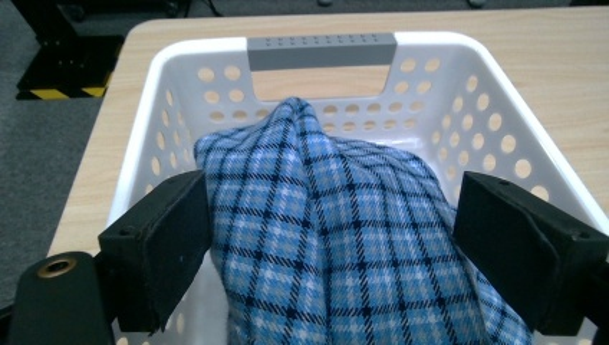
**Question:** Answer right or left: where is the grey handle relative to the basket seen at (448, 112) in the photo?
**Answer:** Left.

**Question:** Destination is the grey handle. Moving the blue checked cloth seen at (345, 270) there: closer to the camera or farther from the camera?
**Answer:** Farther.

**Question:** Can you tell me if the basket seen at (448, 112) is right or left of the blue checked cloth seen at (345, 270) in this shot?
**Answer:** Right.

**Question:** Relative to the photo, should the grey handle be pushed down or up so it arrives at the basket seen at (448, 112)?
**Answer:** Down.

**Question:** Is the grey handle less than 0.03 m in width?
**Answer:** Yep.

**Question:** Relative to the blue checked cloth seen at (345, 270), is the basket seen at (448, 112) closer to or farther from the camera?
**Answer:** Farther.

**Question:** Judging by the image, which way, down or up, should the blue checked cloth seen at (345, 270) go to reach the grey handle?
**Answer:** Up.

